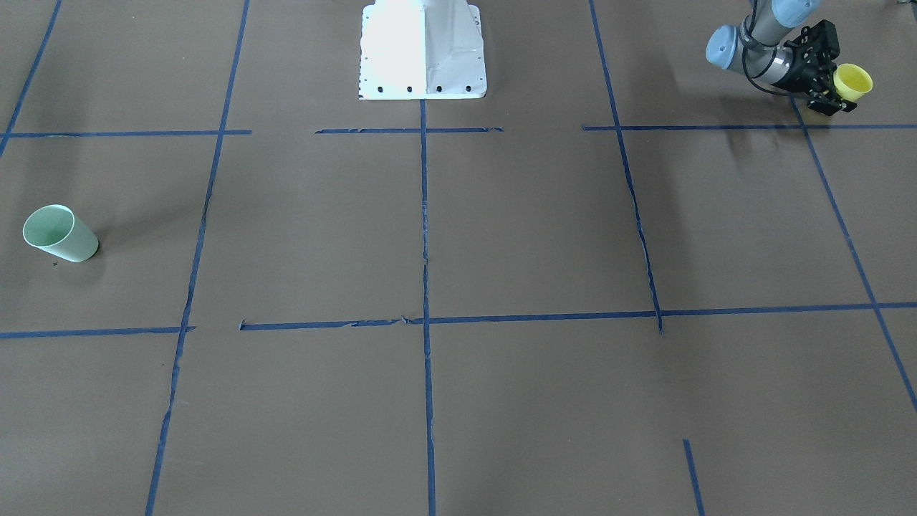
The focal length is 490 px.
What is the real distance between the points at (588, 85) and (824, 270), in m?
0.58
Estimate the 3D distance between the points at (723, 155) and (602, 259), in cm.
36.6
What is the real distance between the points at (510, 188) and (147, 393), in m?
0.70
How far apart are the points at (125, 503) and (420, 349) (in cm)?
46.9
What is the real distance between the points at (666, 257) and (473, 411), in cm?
45.2
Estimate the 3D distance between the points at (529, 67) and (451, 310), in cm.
58.4
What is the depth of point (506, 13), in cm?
113.8
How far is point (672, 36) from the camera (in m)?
1.14
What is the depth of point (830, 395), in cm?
81.4
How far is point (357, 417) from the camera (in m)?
0.77
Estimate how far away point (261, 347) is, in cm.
80.6
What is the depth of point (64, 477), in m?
0.72
